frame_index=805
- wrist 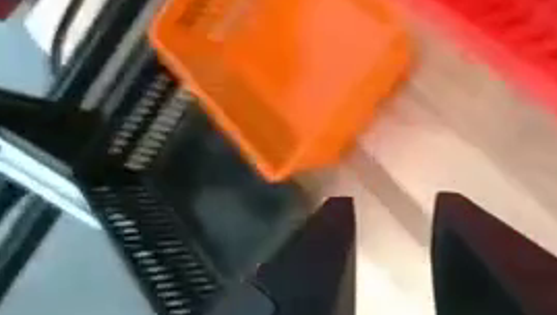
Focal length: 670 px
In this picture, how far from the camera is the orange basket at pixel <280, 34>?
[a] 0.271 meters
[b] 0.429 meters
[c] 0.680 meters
b
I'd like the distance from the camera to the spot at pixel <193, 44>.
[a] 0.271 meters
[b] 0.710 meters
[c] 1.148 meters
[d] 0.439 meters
d
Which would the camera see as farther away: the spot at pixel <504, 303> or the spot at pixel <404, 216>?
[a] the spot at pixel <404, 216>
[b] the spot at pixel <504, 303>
a
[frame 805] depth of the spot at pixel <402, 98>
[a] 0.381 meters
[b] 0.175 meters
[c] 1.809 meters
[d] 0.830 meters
a
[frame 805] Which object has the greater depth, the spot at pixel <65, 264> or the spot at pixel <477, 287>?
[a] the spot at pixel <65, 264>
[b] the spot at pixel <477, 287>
a
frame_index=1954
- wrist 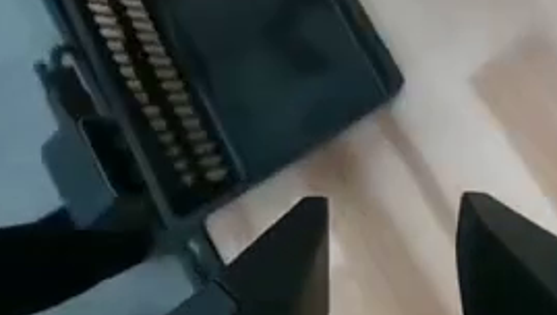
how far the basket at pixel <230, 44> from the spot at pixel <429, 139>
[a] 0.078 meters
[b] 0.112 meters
b
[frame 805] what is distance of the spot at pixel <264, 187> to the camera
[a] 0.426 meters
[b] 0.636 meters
a
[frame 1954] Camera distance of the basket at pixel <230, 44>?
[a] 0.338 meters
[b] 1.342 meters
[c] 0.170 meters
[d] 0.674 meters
a
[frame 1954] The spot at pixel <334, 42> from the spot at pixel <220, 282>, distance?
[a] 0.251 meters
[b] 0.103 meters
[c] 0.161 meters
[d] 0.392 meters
a
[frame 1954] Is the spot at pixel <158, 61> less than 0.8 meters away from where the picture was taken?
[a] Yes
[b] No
a
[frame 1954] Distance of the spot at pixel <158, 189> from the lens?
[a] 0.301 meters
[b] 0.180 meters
a
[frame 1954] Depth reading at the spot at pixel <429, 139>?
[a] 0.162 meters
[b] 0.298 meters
b
